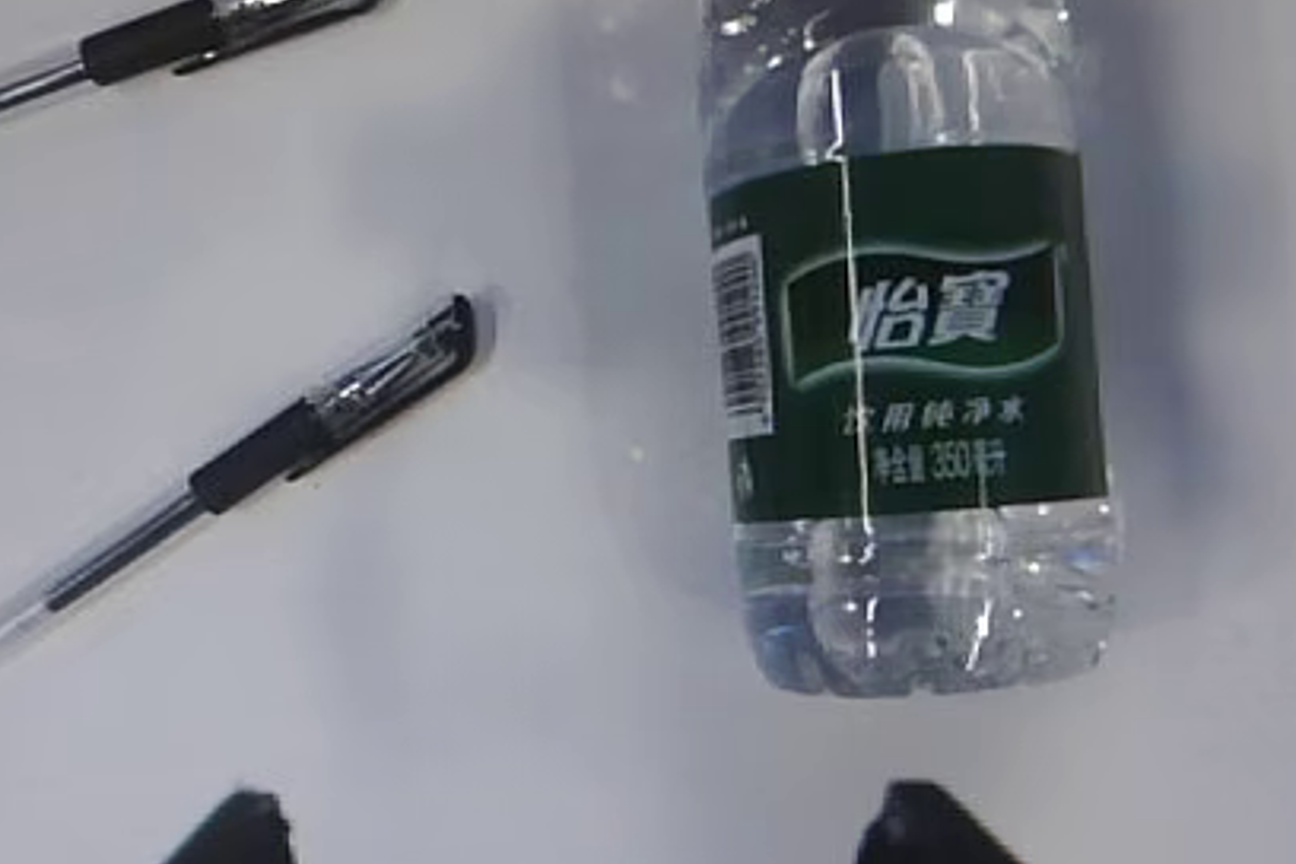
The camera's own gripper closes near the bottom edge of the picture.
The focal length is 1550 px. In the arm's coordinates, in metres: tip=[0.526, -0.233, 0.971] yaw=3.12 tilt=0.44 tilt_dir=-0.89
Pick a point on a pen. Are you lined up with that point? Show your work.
Pen: at (211, 27)
Spot straight below the gripper: (782, 598)
Offset right in the image: about -0.123 m
Offset up in the image: about 0.102 m
Image right, in the arm's axes = (cos(yaw), sin(yaw)) = (cos(3.12), sin(3.12)) = (-1.000, 0.022)
Image up, in the arm's axes = (-sin(yaw), cos(yaw)) = (-0.022, -1.000)
Move = offset right * image right + offset up * image up = -0.123 * (-1.000, 0.022) + 0.102 * (-0.022, -1.000) = (0.121, -0.105) m
Goal = tip + move = (0.526, -0.233) + (0.121, -0.105) = (0.647, -0.338) m
Length of the move = sqrt(0.121^2 + (-0.105)^2) = 0.160 m
Lined up (within 0.02 m)? 0.160 >= 0.02, so no
